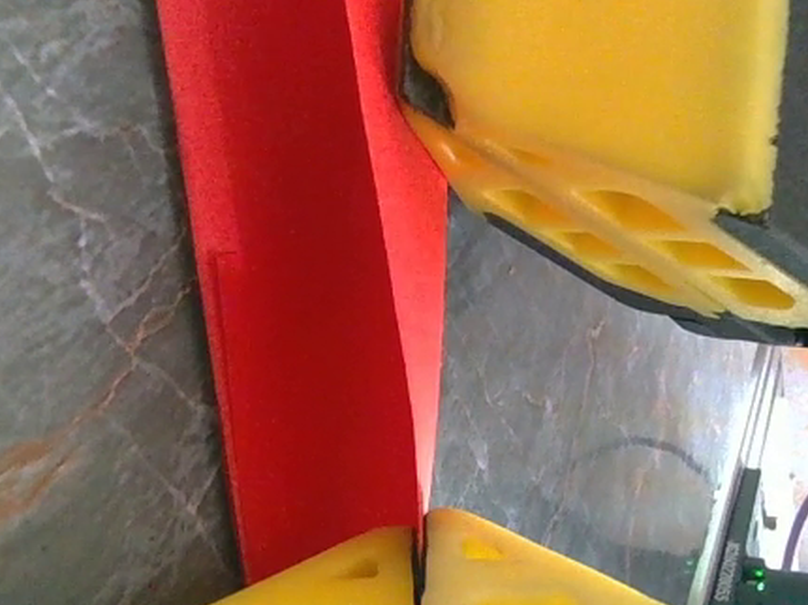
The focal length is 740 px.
<question>How far left/right, up/down and in/out from the fingertips is the paper at (x=310, y=205)?</question>
<answer>0.01m to the left, 0.04m up, 0.01m forward</answer>
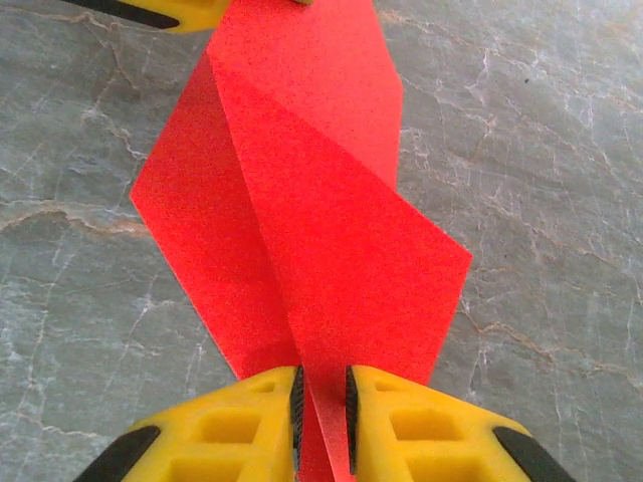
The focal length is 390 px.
<question>How far left/right, up/down and in/out from the fingertips is the paper at (x=302, y=201)?</question>
<answer>0.01m to the left, 0.04m up, 0.03m forward</answer>
